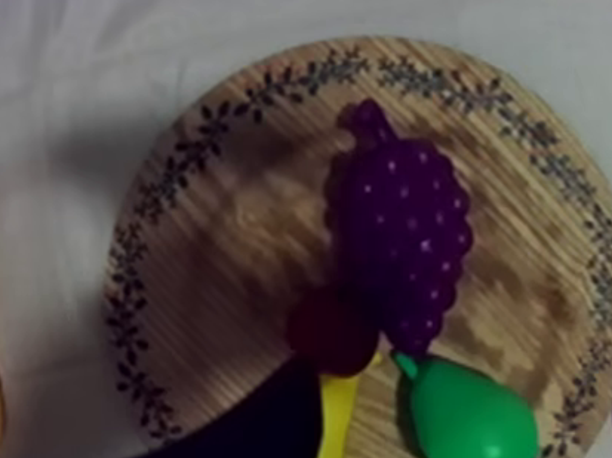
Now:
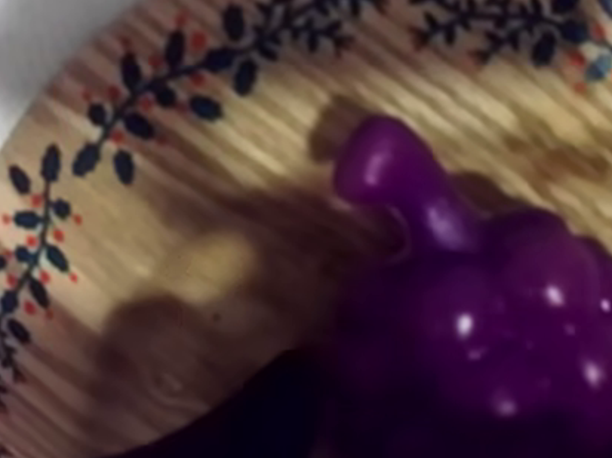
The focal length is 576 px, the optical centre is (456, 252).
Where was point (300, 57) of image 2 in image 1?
[335, 85]
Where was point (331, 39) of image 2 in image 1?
[348, 79]
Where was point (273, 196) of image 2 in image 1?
[317, 138]
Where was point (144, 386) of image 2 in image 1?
[238, 216]
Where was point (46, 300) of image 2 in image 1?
[203, 168]
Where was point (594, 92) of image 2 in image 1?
[447, 110]
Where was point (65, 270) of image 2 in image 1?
[218, 155]
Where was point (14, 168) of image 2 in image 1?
[204, 107]
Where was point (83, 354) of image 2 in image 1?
[215, 196]
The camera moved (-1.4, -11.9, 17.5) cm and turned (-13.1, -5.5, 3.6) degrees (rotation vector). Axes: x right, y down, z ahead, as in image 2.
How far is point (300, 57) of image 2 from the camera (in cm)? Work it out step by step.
Same point in image 1: (335, 85)
Lens distortion: too large to triangulate
Estimated depth ≈ 11.6 cm
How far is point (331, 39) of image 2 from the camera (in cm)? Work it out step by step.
Same point in image 1: (348, 79)
Lens distortion: too large to triangulate
Estimated depth ≈ 11.5 cm
